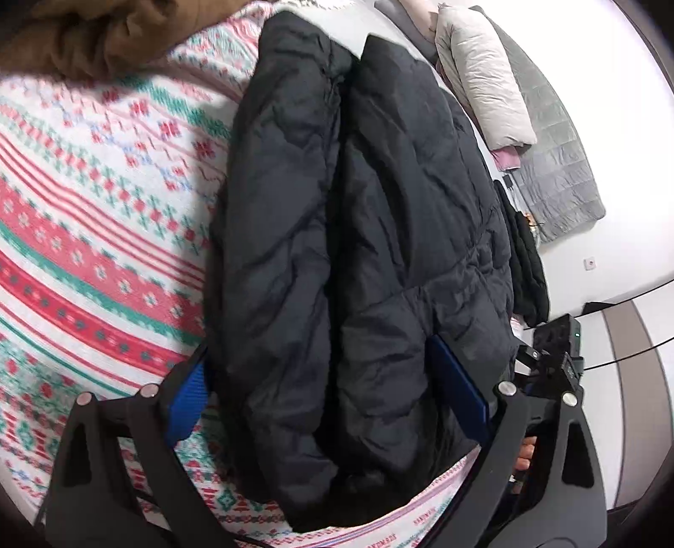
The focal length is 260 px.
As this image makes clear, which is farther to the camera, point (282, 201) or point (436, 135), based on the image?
point (436, 135)

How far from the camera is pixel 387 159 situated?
11.0 centimetres

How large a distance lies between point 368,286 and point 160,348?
0.357 feet

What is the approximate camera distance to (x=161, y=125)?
0.410ft

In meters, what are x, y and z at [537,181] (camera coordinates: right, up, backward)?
(1.394, 0.629, -1.312)

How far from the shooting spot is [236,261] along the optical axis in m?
0.089

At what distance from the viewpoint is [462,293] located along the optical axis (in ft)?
0.422

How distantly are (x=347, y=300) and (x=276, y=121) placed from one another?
0.274 feet

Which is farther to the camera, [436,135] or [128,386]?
[436,135]

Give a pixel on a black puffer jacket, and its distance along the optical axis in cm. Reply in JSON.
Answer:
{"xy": [358, 236], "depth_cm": 10.6}

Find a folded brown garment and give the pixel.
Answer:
(83, 41)

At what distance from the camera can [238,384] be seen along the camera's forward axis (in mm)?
85

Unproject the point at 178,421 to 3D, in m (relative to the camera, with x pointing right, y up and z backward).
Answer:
(-0.052, -0.049, -0.064)

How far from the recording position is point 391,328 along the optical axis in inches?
3.93

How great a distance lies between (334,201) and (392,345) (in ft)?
0.228

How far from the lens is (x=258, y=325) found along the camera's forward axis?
0.285 feet

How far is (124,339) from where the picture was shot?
0.310 feet

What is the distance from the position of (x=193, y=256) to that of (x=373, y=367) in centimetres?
11.3
